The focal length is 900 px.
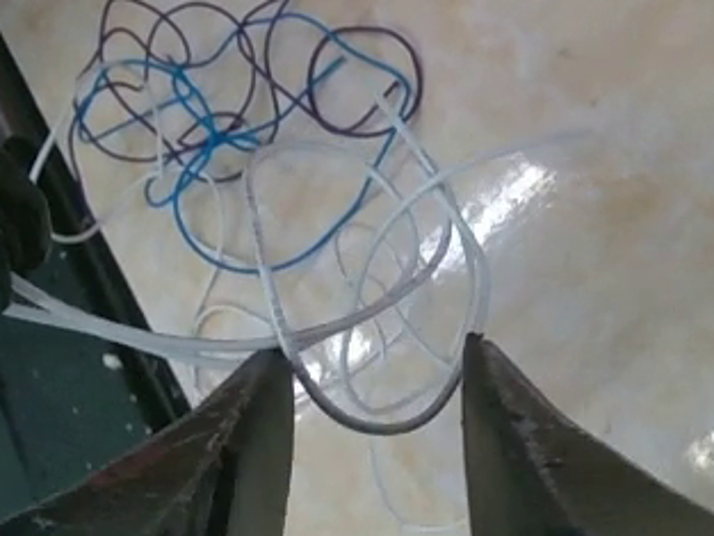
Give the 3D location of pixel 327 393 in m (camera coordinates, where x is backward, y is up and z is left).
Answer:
(-0.328, -0.045, 0.010)

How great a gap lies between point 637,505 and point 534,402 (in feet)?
0.11

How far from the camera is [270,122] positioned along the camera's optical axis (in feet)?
1.20

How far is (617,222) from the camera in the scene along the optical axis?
287mm

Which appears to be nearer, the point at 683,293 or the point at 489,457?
the point at 489,457

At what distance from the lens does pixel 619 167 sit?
0.955 ft

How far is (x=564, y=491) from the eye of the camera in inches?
3.38

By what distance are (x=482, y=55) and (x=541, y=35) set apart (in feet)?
0.08

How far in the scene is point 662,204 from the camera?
281 mm

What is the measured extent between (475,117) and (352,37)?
7.0cm

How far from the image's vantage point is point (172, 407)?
36.4 centimetres

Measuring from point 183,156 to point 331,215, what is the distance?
0.278ft

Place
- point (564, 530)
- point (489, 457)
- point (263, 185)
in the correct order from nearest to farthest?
point (564, 530), point (489, 457), point (263, 185)

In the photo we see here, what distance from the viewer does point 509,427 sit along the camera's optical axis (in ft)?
0.34

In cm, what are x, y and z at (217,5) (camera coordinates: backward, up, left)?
(-40.3, 11.8, 6.2)

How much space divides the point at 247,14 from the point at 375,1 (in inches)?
2.42

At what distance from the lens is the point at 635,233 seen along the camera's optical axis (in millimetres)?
284

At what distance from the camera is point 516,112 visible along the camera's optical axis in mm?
315

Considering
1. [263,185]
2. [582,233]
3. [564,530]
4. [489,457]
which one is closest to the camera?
[564,530]

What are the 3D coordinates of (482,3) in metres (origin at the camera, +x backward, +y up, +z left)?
(-0.333, 0.100, -0.048)

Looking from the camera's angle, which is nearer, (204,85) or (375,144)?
(375,144)

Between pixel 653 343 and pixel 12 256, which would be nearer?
pixel 12 256

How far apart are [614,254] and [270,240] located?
0.451ft
